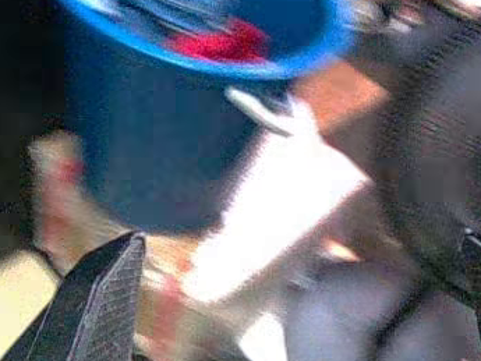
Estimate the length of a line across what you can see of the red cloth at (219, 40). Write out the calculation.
True size: about 12.7 cm
Edge pixels: (169, 40), (266, 40)
Size in pixels = 266 - 169 = 97 px
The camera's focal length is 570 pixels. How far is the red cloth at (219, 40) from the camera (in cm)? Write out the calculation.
Distance = focal length * true size / size in pixels = 570 * 12.7 / 97 = 74.6 cm
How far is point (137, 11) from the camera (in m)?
0.697
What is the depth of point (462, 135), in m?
0.633
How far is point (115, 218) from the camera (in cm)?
71.9
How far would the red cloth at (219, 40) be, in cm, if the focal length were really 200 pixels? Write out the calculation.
Distance = focal length * true size / size in pixels = 200 * 12.7 / 97 = 26.2 cm
